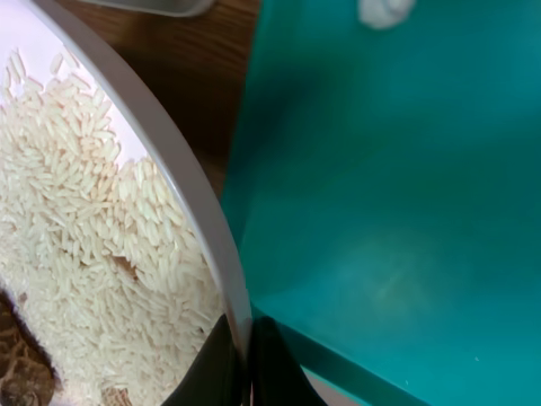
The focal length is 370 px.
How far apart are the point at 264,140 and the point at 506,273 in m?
0.139

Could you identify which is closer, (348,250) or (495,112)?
(495,112)

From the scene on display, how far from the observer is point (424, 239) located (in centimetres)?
19.2

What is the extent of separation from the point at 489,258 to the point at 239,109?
152 millimetres

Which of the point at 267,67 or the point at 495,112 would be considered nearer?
the point at 495,112

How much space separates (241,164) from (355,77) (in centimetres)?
8.1

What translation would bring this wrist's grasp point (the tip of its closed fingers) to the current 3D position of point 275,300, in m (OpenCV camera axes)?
(0.010, 0.032, 0.153)

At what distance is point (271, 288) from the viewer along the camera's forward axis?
245mm

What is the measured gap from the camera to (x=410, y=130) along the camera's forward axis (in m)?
0.178

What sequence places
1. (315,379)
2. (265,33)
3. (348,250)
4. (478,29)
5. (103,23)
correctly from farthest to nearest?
(315,379) > (103,23) > (348,250) > (265,33) > (478,29)

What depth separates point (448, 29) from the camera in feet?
0.520

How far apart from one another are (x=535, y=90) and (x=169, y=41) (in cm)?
18.9

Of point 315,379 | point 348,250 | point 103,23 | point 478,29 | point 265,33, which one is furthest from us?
point 315,379

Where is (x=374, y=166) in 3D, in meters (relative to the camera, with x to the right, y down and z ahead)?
(0.053, -0.019, 0.191)

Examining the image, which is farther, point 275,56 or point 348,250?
point 348,250

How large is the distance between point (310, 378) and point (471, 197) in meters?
0.165

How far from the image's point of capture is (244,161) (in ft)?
0.726

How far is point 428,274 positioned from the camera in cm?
19.8

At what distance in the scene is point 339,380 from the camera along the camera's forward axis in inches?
9.35

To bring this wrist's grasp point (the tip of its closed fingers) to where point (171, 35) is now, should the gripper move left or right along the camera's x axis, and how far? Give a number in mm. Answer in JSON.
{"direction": "left", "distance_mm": 53}

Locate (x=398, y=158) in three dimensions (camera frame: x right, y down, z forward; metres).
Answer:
(0.063, -0.022, 0.184)

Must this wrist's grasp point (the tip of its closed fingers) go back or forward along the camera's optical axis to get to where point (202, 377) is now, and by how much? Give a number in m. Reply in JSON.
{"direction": "back", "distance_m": 0.033}

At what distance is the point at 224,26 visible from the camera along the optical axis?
0.202m

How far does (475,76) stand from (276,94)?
0.092 meters

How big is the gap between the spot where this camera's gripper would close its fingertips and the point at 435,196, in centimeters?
12.9

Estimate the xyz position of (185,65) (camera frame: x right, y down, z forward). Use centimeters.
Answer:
(-5.2, -8.4, 22.1)

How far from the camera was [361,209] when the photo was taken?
201mm
